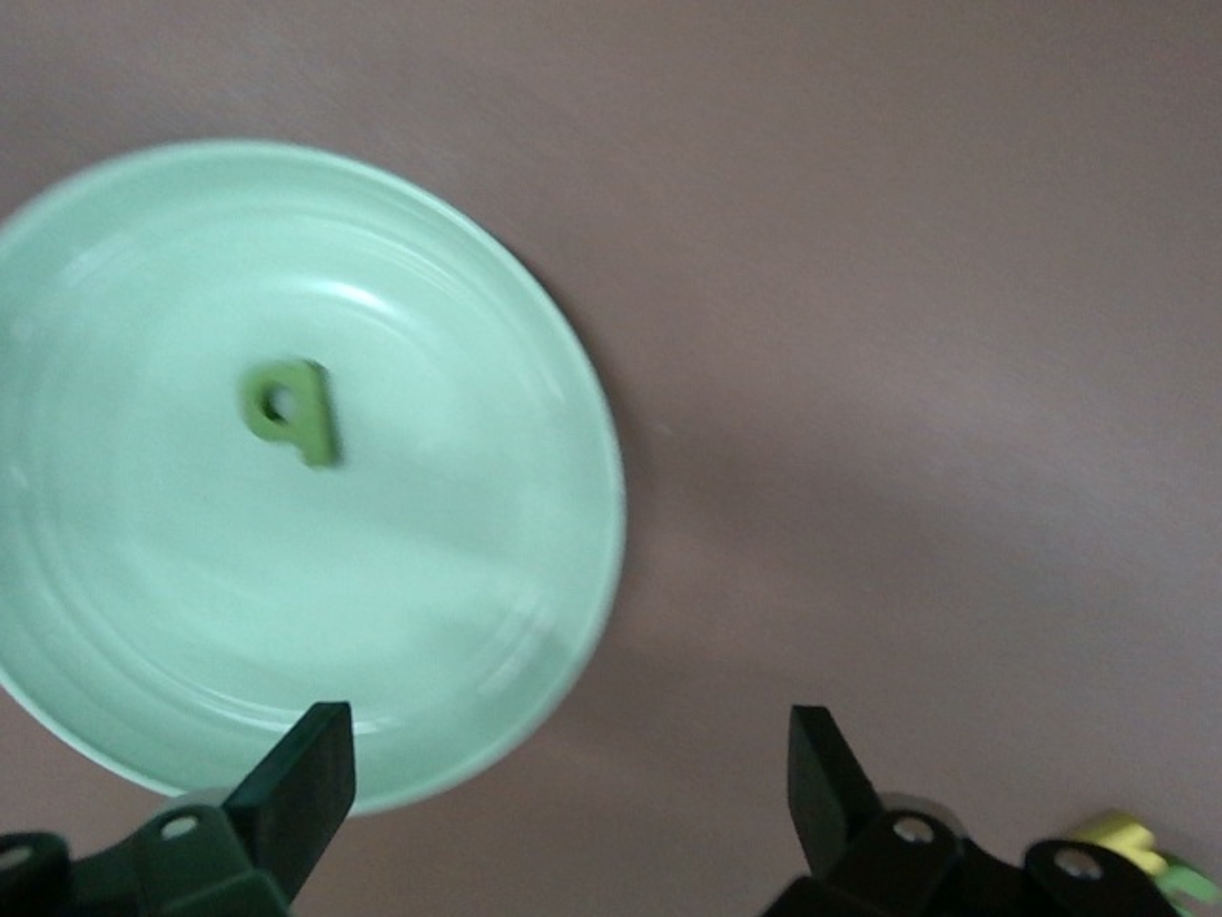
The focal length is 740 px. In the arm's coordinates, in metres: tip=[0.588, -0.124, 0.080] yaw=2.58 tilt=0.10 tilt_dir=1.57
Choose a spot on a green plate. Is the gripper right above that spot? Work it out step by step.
Green plate: at (205, 581)
Going straight down, the gripper lands at: (571, 636)
Offset right in the image ≈ -0.118 m
Offset up in the image ≈ 0.014 m
Image right, in the arm's axes = (cos(yaw), sin(yaw)) = (cos(2.58), sin(2.58)) = (-0.846, 0.533)
Image up, in the arm's axes = (-sin(yaw), cos(yaw)) = (-0.533, -0.846)
Move = offset right × image right + offset up × image up = -0.118 × (-0.846, 0.533) + 0.014 × (-0.533, -0.846) = (0.092, -0.075) m
Target = tip + move = (0.588, -0.124) + (0.092, -0.075) = (0.680, -0.199) m
Length of the move = √(0.092² + (-0.075)²) = 0.119 m
Lined up (within 0.02 m)? 0.119 ≥ 0.02, so no
